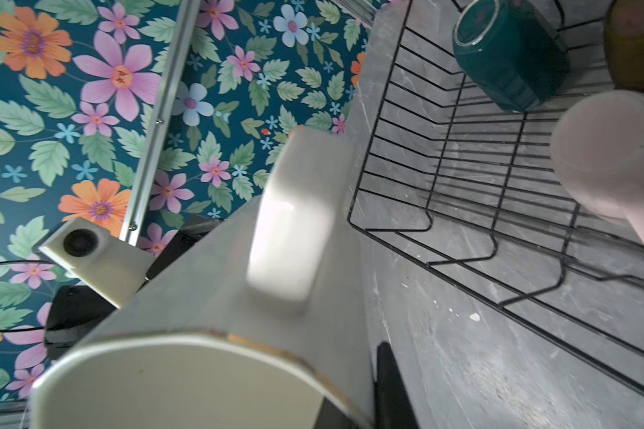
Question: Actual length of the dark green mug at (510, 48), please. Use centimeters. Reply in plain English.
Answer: The estimated length of the dark green mug at (510, 48) is 12.7 centimeters.

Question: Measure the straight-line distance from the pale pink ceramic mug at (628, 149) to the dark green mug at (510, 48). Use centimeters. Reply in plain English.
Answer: The dark green mug at (510, 48) lies at a distance from the pale pink ceramic mug at (628, 149) of about 14.0 centimeters.

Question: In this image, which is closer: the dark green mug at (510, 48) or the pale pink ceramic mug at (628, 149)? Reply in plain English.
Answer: In this photo, of the dark green mug at (510, 48) and the pale pink ceramic mug at (628, 149), the one closer to the camera is the pale pink ceramic mug.

